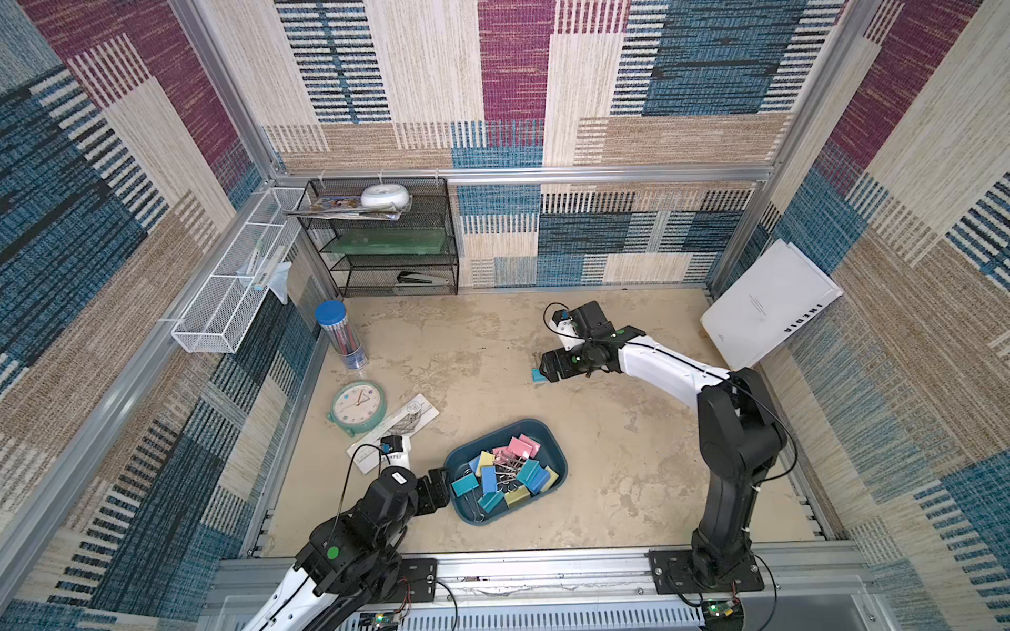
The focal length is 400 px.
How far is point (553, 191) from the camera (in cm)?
101.7
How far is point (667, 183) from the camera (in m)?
1.01
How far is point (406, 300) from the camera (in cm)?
121.0
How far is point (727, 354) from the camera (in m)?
0.98
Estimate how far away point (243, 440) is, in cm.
84.6
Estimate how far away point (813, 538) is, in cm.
80.3
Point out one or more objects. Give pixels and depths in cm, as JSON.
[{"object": "blue binder clip", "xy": [489, 476], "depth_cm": 82.7}, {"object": "yellow binder clip", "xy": [515, 496], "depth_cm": 83.4}, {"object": "yellow binder clip", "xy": [486, 459], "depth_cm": 84.7}, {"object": "teal plastic storage box", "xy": [493, 476], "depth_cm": 82.5}, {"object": "blue binder clip", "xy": [537, 482], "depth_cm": 82.0}, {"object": "black stapler on shelf", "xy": [402, 276], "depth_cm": 112.5}]
